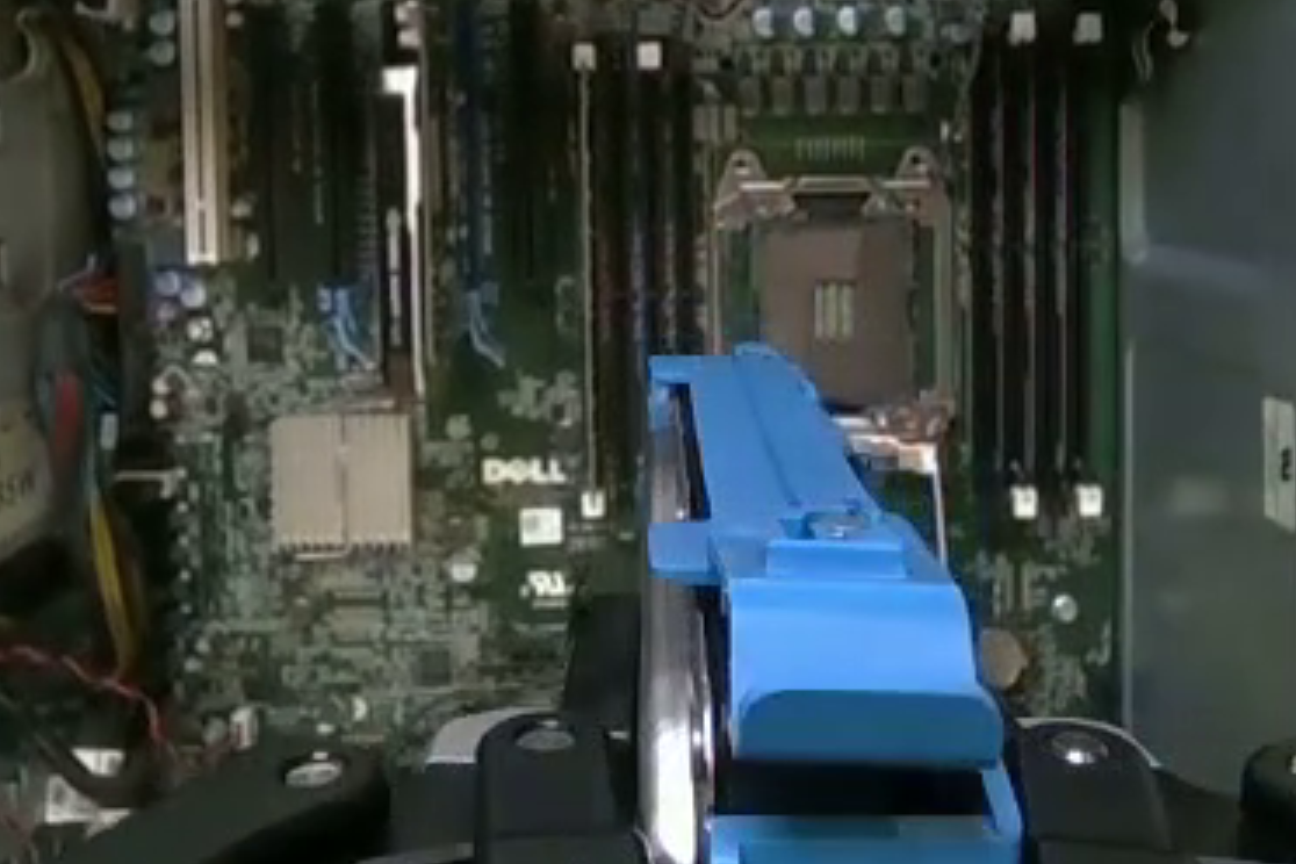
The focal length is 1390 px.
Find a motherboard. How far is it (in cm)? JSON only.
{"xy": [395, 426], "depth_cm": 44.2}
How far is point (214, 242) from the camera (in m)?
0.433
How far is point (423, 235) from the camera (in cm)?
37.4
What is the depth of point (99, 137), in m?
0.438
